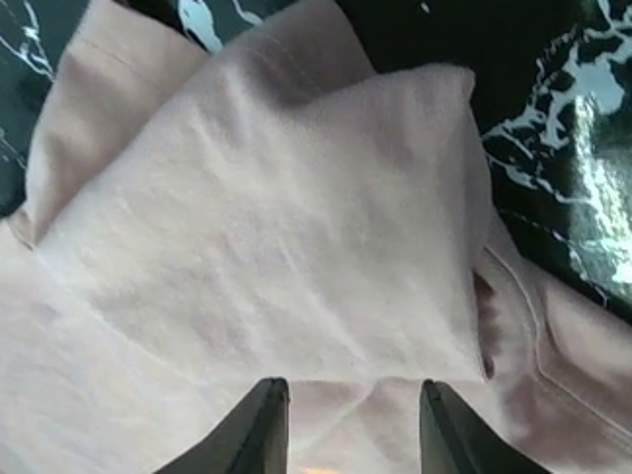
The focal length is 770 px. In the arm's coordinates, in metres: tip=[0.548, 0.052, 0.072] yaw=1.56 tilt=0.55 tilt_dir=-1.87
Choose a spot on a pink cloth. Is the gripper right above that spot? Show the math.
Pink cloth: at (246, 213)
Going straight down, the gripper lands at: (405, 322)
Error right in the image ≈ -0.039 m
Error up in the image ≈ 0.016 m
Image right, in the arm's axes = (cos(yaw), sin(yaw)) = (cos(1.56), sin(1.56)) = (0.011, 1.000)
Image up, in the arm's axes = (-sin(yaw), cos(yaw)) = (-1.000, 0.011)
Move = error right * image right + error up * image up = -0.039 * (0.011, 1.000) + 0.016 * (-1.000, 0.011) = (-0.016, -0.039) m
Goal = tip + move = (0.548, 0.052) + (-0.016, -0.039) = (0.532, 0.013) m
Distance to move = sqrt((-0.016)^2 + (-0.039)^2) = 0.042 m
Lined up (within 0.02 m)? 0.042 >= 0.02, so no
